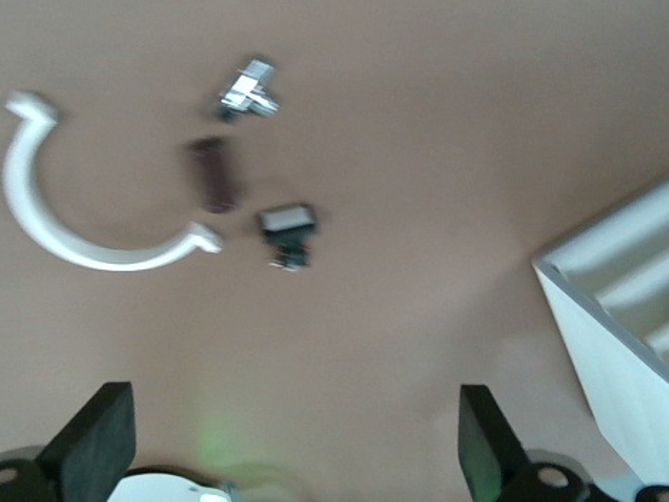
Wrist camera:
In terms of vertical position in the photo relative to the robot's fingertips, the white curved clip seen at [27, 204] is further up.
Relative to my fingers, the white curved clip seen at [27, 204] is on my left.
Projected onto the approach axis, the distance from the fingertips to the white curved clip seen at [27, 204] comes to 11 in.
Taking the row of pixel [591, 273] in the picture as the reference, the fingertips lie below it.
